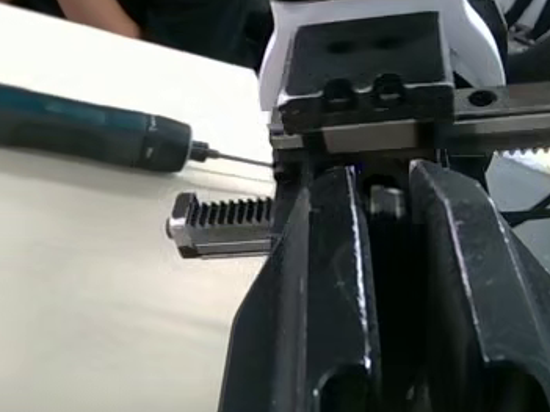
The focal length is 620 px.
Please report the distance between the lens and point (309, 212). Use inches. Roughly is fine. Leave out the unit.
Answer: 3
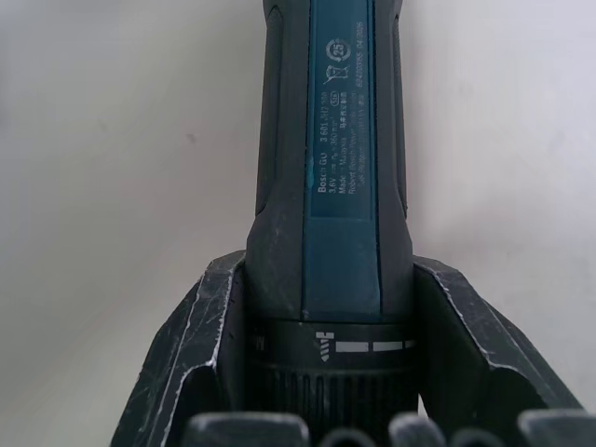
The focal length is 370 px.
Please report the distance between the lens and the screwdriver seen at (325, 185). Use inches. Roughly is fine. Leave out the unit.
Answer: 3
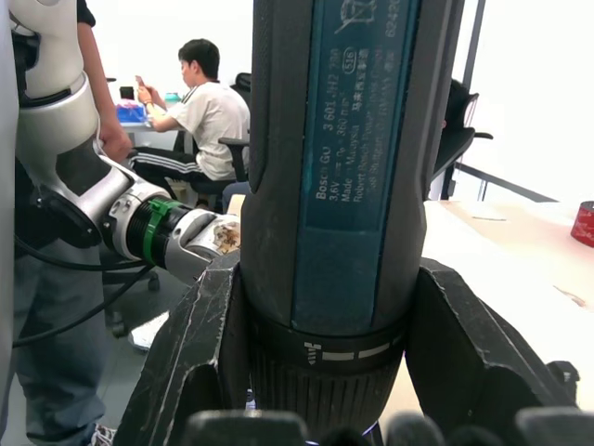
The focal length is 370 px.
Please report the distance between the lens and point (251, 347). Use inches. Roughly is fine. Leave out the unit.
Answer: 3
